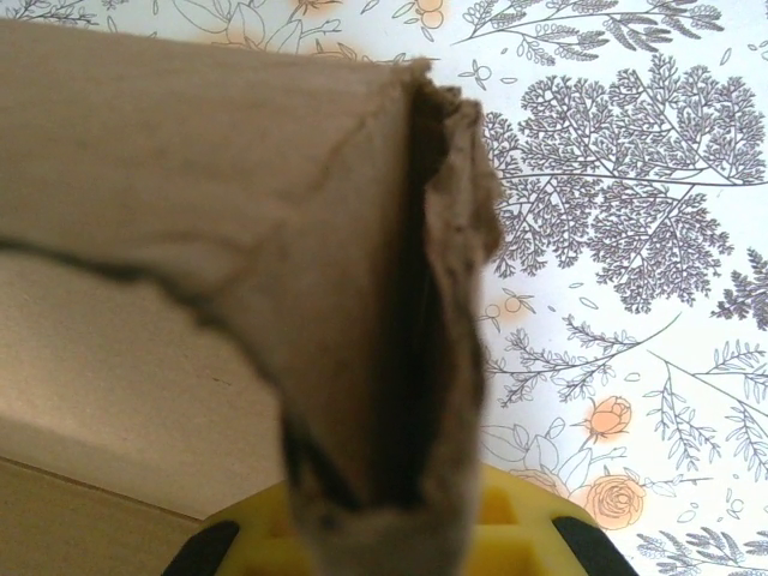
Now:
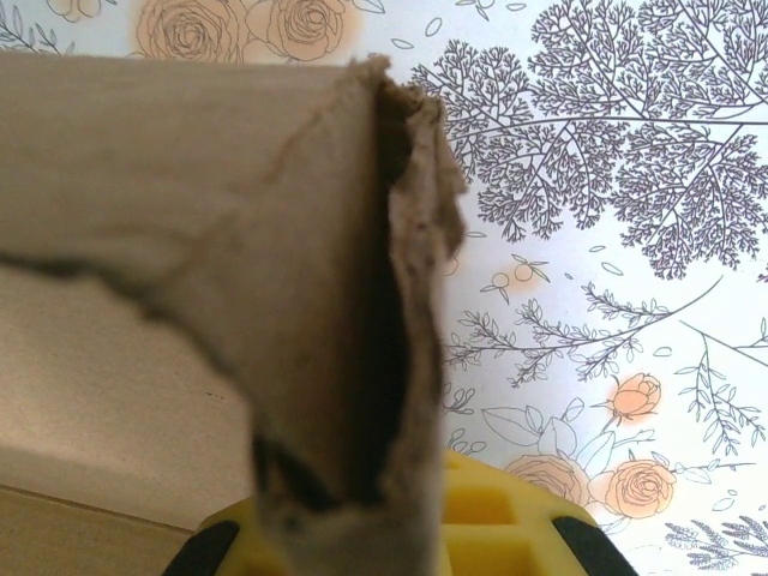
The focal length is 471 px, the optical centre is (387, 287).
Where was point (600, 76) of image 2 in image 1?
[578, 140]
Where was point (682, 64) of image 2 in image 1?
[644, 133]
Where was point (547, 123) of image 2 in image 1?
[534, 177]
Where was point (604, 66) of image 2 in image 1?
[581, 132]
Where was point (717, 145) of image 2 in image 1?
[674, 201]
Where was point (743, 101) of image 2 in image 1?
[694, 166]
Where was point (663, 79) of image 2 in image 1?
[629, 145]
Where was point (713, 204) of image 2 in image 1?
[672, 250]
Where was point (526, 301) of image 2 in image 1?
[514, 330]
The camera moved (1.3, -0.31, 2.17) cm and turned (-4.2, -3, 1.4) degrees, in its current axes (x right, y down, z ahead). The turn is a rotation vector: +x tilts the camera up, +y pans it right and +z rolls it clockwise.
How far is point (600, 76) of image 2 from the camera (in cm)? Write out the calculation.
Match in image 1: (578, 140)
Lens distortion: small
With the camera's turn undone = (578, 140) rotated by (4.2, 3, -1.4) degrees = (609, 92)
Disparity in y = 92 - 76 = 16 px
Pixels from centre = 92 - 287 = -195 px
Depth = (focal length × move down - pixels from centre × move ahead) / disparity = (471 × (-0.31) - (-195) × 2.17) / 16 = (-146.01 - (-423.15)) / 16 = 277.14 / 16 = 17.3 cm
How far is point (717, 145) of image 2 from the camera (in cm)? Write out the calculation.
Match in image 1: (674, 201)
Lens distortion: small
With the camera's turn undone = (674, 201) rotated by (4.2, 3, -1.4) degrees = (712, 153)
Disparity in y = 153 - 145 = 8 px, too small to triangulate
Estimated depth ≈ 16.8 cm
